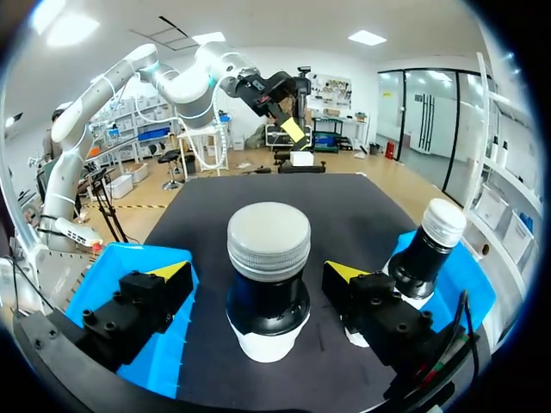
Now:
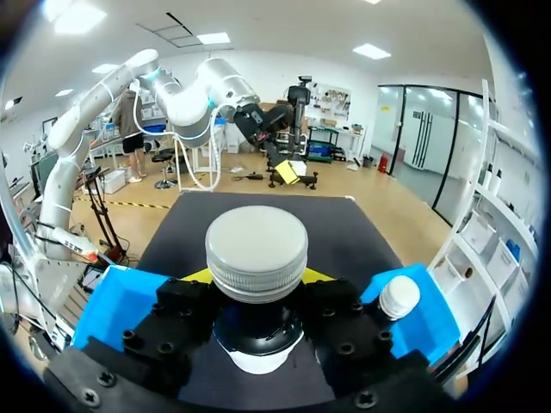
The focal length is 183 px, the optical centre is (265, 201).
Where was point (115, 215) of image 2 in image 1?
[125, 218]
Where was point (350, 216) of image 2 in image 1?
[364, 189]
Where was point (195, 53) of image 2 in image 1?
[191, 55]
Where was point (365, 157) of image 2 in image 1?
[371, 145]
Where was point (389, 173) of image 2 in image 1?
[396, 159]
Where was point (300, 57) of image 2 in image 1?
[296, 50]
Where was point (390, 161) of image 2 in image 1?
[396, 147]
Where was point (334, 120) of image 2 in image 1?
[337, 110]
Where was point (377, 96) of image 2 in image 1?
[377, 83]
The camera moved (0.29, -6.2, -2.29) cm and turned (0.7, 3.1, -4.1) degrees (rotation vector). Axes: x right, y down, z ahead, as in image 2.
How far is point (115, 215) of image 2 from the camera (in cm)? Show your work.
Match in image 1: (125, 218)
Lens distortion: too large to triangulate
Estimated depth ≈ 158.0 cm
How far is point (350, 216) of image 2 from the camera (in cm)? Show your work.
Match in image 1: (364, 189)
Lens distortion: too large to triangulate
Estimated depth ≈ 58.9 cm
